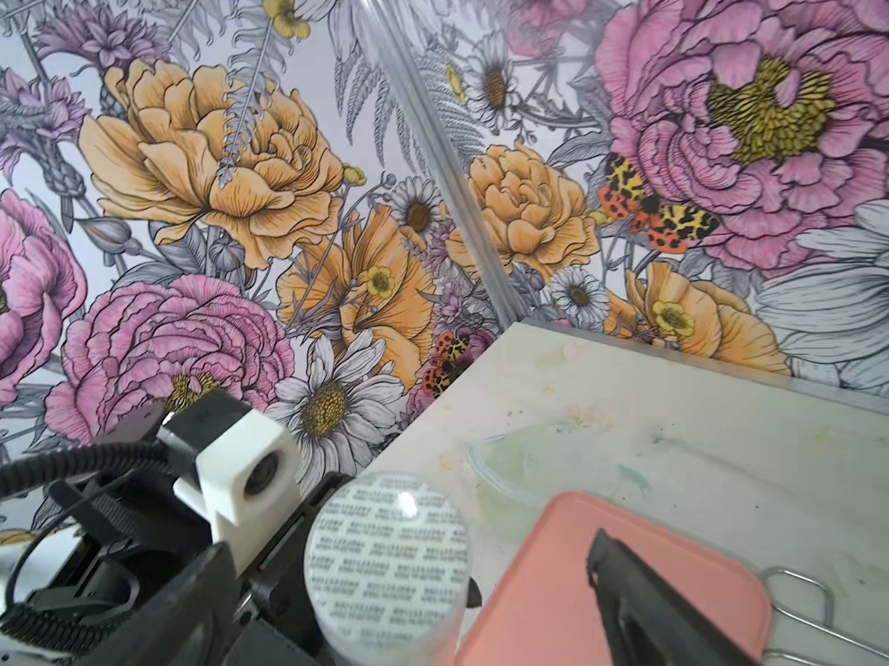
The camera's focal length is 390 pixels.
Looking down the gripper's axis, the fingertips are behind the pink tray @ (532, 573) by 23 centimeters.
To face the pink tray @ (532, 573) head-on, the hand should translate 13 centimeters right and 35 centimeters down.
